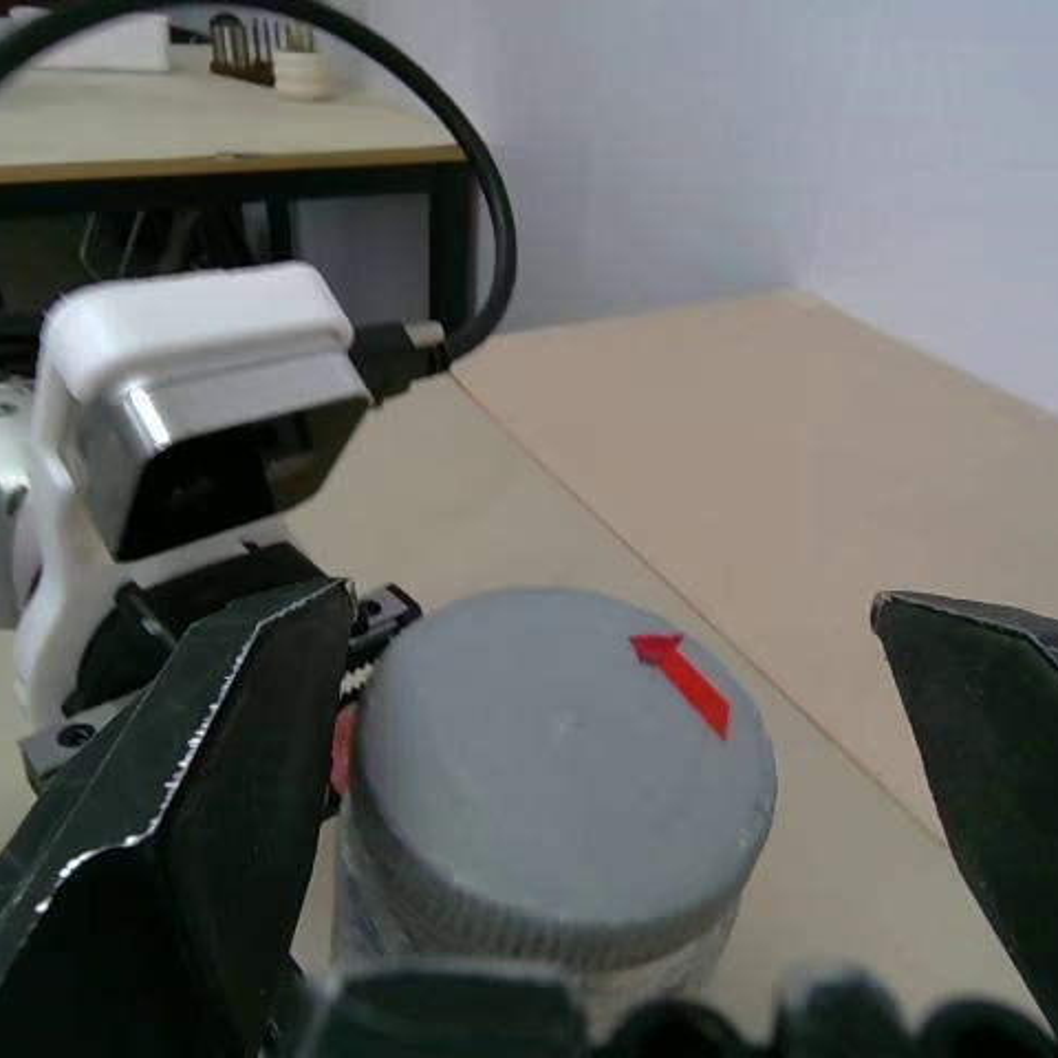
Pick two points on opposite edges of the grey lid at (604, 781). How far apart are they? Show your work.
Actual size ≈ 4.6 cm
Edge pixels: (357, 744), (773, 807)
Size in the image = √((773 - 357)² + (807 - 744)²) = 421 px
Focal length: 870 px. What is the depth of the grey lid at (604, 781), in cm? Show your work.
Depth = focal length · actual size / size in the image = 870 · 4.6 / 421 = 9.5 cm
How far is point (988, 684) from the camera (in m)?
0.080
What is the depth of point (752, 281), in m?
0.826
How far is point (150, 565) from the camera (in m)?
0.157
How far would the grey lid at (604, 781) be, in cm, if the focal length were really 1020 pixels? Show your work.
Depth = focal length · actual size / size in the image = 1020 · 4.6 / 421 = 11.1 cm
